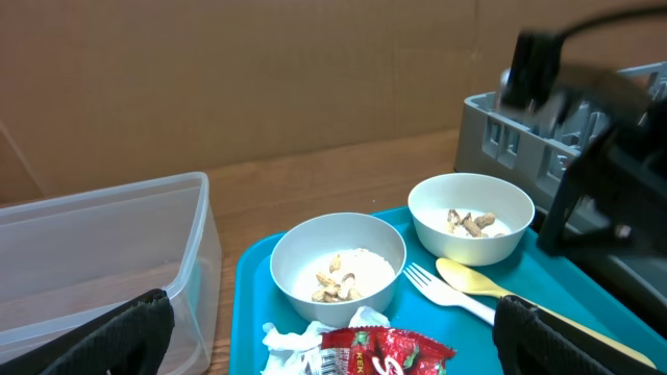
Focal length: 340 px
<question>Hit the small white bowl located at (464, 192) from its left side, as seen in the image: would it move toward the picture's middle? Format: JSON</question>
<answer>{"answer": "no"}</answer>
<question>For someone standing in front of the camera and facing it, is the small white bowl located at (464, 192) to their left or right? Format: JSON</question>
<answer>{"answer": "left"}</answer>
